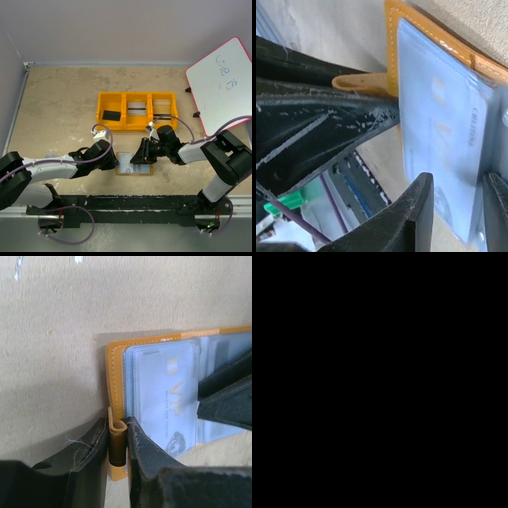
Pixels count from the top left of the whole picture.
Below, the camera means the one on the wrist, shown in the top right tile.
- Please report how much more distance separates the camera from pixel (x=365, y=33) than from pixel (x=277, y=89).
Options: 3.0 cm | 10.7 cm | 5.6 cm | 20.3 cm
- 5.6 cm
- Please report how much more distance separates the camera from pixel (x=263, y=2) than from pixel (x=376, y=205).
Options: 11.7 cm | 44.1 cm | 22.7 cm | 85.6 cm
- 22.7 cm
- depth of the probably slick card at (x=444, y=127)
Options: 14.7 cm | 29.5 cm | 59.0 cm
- 14.7 cm
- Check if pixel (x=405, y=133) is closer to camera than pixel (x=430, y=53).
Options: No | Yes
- No
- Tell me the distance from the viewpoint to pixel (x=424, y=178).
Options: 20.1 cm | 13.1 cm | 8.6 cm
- 13.1 cm
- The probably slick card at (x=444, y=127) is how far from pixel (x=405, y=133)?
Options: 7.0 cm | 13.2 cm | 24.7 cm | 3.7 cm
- 3.7 cm
